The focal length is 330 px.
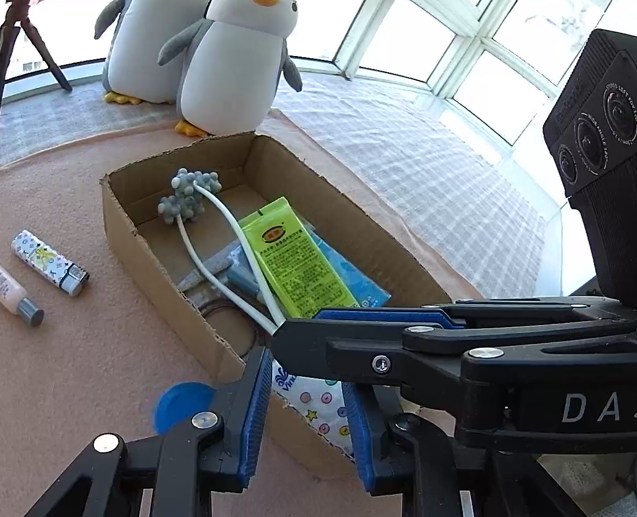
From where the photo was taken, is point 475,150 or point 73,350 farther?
point 475,150

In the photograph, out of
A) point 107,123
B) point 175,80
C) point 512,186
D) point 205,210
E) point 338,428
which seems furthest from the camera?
point 512,186

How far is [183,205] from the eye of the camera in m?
0.254

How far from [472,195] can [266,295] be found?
0.577 m

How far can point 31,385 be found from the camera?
143 mm

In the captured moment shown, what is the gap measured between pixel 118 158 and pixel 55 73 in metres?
0.210

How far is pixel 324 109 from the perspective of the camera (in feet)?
1.965

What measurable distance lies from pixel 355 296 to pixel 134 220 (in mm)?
190

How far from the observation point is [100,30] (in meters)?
0.301

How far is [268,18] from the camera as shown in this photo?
0.943 ft

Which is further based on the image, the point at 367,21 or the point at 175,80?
the point at 367,21

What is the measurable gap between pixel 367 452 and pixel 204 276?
0.207 metres

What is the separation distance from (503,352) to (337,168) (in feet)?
1.381

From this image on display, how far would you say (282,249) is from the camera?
0.756 ft

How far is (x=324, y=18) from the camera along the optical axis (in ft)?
2.208

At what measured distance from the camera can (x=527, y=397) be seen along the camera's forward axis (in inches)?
1.93

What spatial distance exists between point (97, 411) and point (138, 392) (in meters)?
0.032

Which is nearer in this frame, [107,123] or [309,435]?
[309,435]

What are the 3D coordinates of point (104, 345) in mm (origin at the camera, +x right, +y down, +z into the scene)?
(-145, 58, 186)

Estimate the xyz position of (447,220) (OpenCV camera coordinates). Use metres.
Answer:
(0.206, -0.061, 0.502)

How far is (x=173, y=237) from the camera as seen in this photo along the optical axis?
0.260 metres

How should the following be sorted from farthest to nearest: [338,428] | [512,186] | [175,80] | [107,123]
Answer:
[512,186], [175,80], [107,123], [338,428]

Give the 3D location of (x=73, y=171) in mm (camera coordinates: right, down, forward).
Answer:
(-248, -92, 263)
